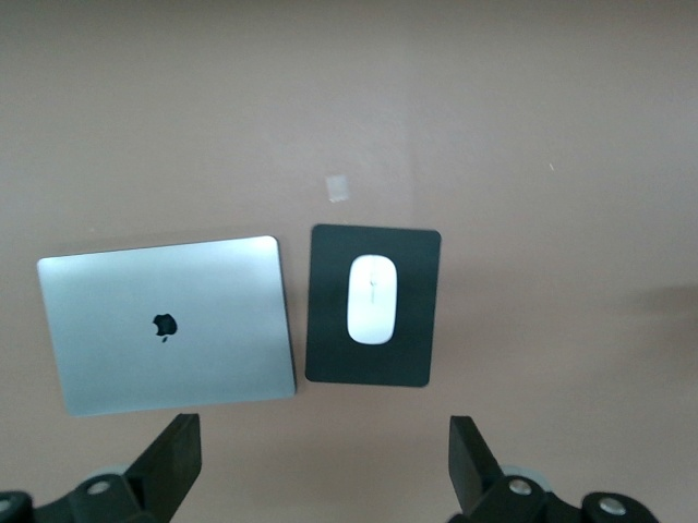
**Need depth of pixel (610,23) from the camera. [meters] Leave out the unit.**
0.500

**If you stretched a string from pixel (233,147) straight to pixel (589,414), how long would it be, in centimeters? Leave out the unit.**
58.3

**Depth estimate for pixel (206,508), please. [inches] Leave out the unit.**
23.0

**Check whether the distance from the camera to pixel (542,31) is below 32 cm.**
No

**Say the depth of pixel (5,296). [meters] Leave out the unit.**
0.544

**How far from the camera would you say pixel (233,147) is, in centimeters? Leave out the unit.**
52.0

